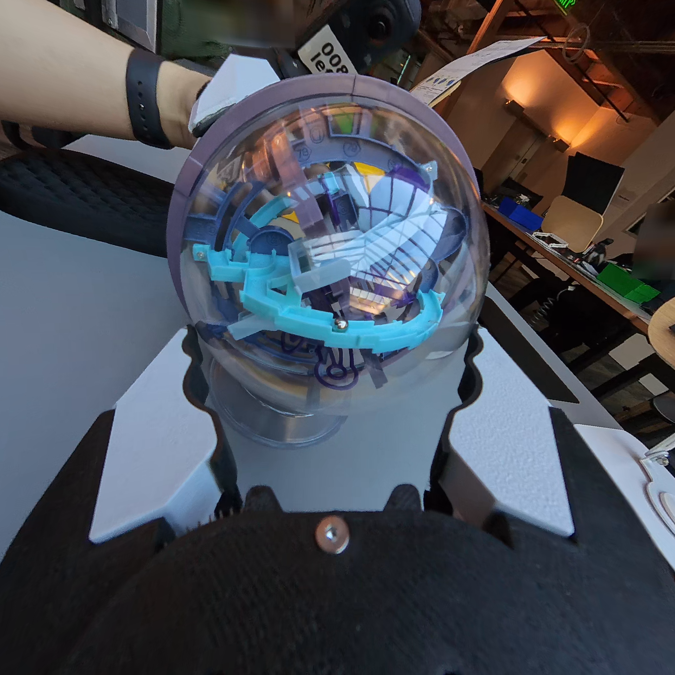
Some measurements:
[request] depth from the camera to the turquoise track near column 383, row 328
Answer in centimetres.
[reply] Approximately 10.3 cm.
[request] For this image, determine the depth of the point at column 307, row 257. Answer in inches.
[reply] Close to 4.0 in.
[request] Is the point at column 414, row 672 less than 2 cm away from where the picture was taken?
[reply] No
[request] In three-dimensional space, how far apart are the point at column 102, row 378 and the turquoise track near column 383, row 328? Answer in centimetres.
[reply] roughly 17.0 cm
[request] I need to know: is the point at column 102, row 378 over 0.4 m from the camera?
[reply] No
